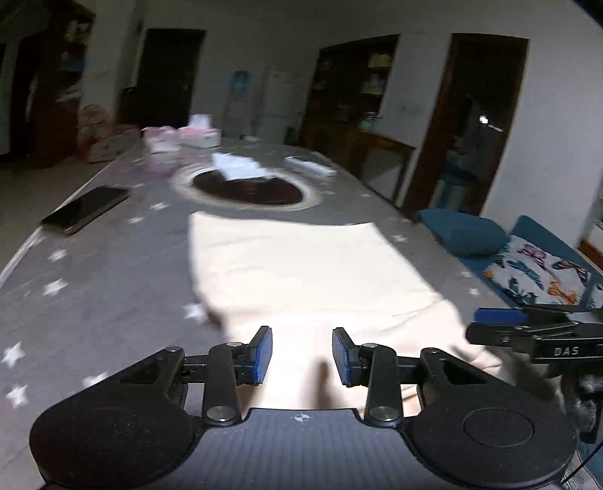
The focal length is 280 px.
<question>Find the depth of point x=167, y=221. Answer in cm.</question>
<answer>35 centimetres</answer>
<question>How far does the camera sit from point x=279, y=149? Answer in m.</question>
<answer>0.98 metres</answer>
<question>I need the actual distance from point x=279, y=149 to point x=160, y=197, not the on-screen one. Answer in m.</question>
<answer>0.67 metres</answer>
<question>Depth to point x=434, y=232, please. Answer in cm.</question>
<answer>123 centimetres</answer>
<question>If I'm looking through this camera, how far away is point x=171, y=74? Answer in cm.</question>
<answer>342 centimetres</answer>
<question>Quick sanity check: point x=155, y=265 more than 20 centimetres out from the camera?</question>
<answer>yes</answer>
